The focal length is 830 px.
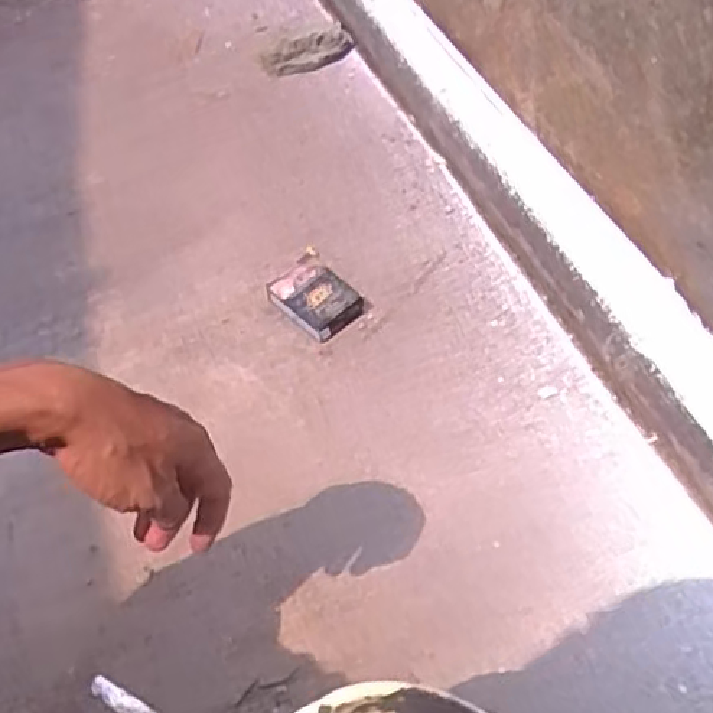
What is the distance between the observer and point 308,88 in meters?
1.103

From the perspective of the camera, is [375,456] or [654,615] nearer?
[654,615]

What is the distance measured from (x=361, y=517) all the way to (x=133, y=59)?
76.5 centimetres

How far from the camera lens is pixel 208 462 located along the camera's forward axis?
47.5 centimetres

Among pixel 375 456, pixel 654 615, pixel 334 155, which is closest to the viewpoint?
pixel 654 615

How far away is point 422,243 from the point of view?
91.6cm

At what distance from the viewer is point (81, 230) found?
95.2cm

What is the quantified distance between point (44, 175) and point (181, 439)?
694 mm

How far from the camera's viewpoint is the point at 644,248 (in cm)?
79.9

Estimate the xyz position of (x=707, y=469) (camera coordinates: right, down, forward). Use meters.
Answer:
(0.273, 0.087, 0.667)

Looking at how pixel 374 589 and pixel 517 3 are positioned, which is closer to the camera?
pixel 374 589

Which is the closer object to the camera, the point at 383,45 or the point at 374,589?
the point at 374,589

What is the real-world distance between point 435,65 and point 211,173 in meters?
0.301

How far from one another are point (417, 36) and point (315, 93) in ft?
0.532

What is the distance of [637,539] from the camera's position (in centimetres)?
68.8

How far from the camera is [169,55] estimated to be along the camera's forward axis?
1142 mm

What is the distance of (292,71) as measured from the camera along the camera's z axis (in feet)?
3.620

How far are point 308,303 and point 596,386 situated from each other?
0.942 feet

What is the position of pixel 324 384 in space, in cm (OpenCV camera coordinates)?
(-3.2, 2.7, 80.4)

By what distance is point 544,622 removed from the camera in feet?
2.151

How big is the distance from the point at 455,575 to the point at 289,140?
58.4 centimetres

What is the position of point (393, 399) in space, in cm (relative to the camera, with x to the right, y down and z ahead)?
(3.4, 4.0, 79.2)

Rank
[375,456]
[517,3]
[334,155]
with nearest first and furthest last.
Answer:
1. [375,456]
2. [517,3]
3. [334,155]
